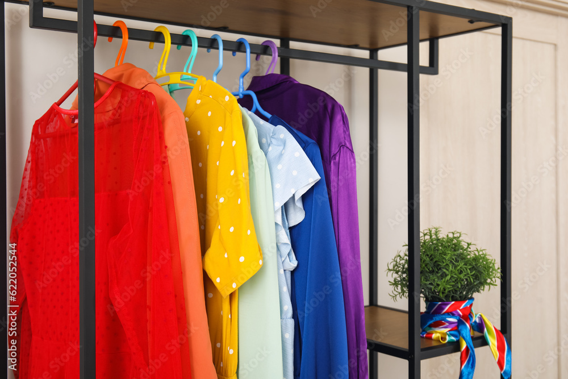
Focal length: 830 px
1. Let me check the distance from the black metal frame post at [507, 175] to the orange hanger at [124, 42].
The straight-line distance between the black metal frame post at [507, 175] and the orange hanger at [124, 42] is 4.1 feet.
